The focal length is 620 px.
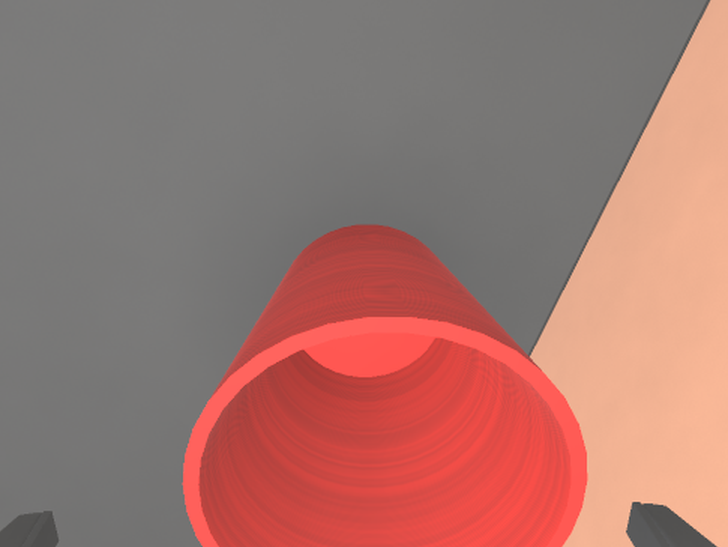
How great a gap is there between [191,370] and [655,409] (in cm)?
20.3

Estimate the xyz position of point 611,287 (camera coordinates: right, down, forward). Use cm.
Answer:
(13.3, 0.8, 34.1)

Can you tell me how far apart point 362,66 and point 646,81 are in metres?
0.077

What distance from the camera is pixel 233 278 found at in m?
0.190

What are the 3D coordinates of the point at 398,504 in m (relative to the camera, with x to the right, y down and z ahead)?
(0.009, 0.059, 0.157)

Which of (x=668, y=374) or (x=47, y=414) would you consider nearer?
(x=47, y=414)

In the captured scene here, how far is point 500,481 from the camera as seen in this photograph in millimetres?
144

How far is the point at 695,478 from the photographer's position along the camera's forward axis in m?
0.244

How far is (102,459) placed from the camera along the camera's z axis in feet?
0.706

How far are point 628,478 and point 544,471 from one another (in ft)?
0.591

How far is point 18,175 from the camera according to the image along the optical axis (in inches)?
6.90

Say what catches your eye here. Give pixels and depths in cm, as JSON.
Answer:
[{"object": "cup", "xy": [382, 447], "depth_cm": 17.5}]

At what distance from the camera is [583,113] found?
0.176 meters

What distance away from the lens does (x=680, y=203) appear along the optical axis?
30.5 centimetres

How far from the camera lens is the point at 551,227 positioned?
188 mm

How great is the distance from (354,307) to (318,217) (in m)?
0.079

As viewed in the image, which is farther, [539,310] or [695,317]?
[695,317]
